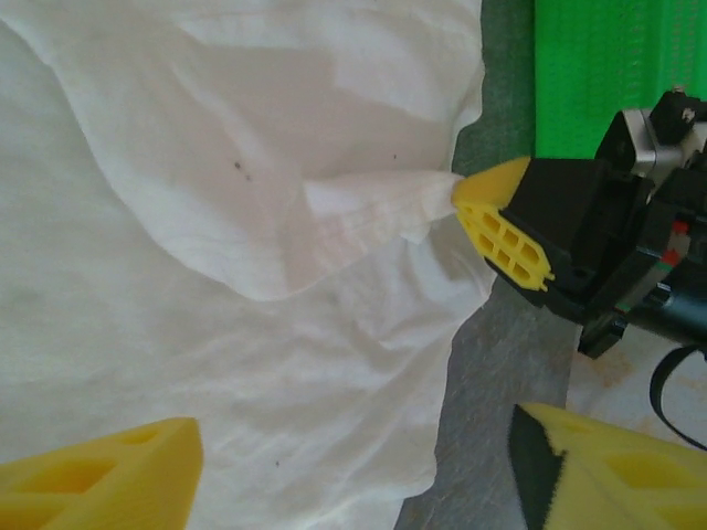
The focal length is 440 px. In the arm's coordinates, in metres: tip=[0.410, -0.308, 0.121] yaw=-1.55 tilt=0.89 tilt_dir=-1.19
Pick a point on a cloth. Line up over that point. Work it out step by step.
Cloth: at (313, 389)
Where the gripper would land: (152, 333)
Error right in the picture ≈ 0.077 m
Error up in the picture ≈ -0.050 m
Picture right, in the arm's axes = (cos(yaw), sin(yaw)) = (cos(-1.55), sin(-1.55)) = (0.021, -1.000)
Picture up, in the arm's axes = (-sin(yaw), cos(yaw)) = (1.000, 0.021)
Move = error right * picture right + error up * picture up = 0.077 * (0.021, -1.000) + (-0.050) * (1.000, 0.021) = (-0.048, -0.078) m
Target = tip + move = (0.410, -0.308) + (-0.048, -0.078) = (0.362, -0.386) m
Distance to move = sqrt((-0.048)^2 + (-0.078)^2) = 0.092 m
Already lined up (within 0.02 m)? 0.092 >= 0.02, so no
